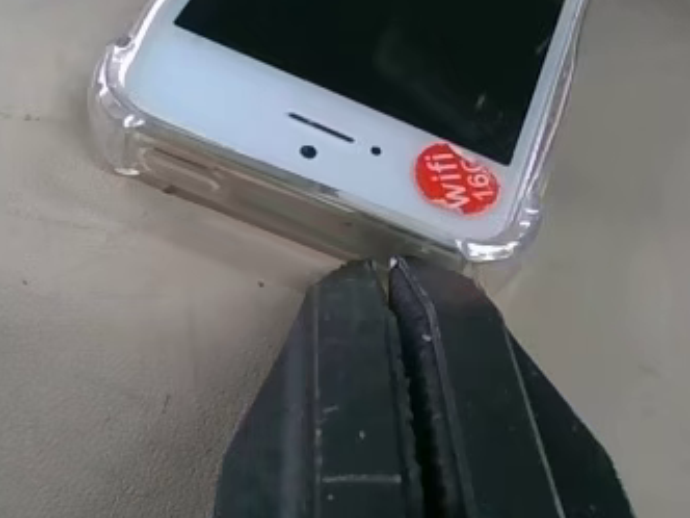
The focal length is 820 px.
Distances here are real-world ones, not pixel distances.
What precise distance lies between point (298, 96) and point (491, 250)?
3.2 centimetres

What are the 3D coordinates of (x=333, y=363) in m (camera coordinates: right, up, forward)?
(-0.001, -0.009, 0.070)

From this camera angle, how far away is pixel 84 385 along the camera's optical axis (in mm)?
92

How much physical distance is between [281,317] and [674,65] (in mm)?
86

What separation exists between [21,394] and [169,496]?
2.0cm

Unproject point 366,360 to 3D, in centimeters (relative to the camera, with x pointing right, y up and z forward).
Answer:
(0.2, -0.9, 7.1)

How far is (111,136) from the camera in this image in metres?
0.103

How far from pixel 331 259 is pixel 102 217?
0.030 metres

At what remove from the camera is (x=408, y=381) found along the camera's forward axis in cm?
7.1

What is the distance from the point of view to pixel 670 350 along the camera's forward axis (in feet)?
0.366

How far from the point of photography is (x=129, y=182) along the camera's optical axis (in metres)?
0.108

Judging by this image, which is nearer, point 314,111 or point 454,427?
point 454,427

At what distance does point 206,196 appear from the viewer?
0.107 meters

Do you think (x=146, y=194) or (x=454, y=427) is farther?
(x=146, y=194)

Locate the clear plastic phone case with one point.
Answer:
(125, 100)

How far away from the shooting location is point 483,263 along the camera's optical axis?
103mm

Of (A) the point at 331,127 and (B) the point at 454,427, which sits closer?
(B) the point at 454,427

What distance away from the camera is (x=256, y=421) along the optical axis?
0.068 metres
